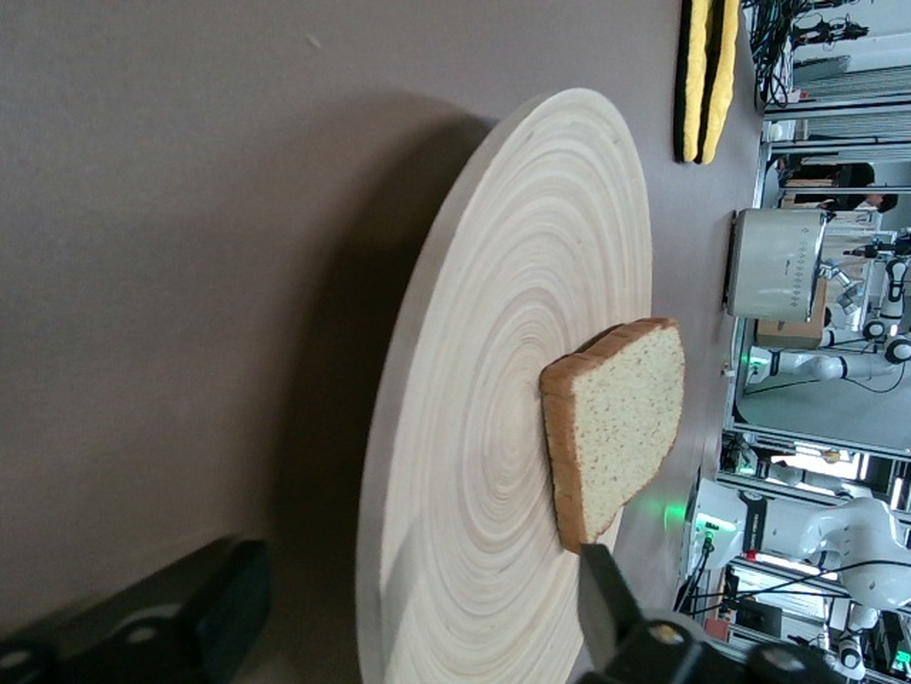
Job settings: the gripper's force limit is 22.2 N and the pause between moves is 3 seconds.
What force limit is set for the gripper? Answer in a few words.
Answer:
22.2 N
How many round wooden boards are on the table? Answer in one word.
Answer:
One
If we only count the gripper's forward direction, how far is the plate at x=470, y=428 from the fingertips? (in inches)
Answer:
around 2.6 in
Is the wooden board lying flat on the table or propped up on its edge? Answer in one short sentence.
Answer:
It is lying flat on the table.
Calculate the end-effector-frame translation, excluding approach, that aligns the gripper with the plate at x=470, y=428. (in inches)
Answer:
0.6 in to the right and 0.9 in up
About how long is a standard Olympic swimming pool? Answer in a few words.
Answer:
50 metres
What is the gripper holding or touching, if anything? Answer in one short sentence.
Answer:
One of its fingers is at the edge of the bread, but it isn't gripping it.
